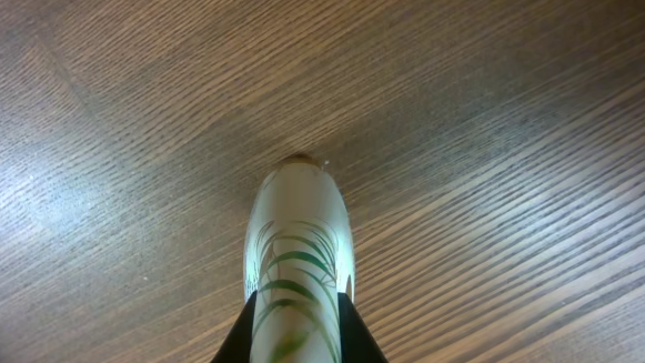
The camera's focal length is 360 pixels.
Relative to the camera, point (313, 8) sits at a depth of 21.3 centimetres.
Looking at point (565, 230) and point (482, 27), the one further back is point (565, 230).
Seen from the camera, point (576, 181) lies at a depth of 24.8 centimetres.
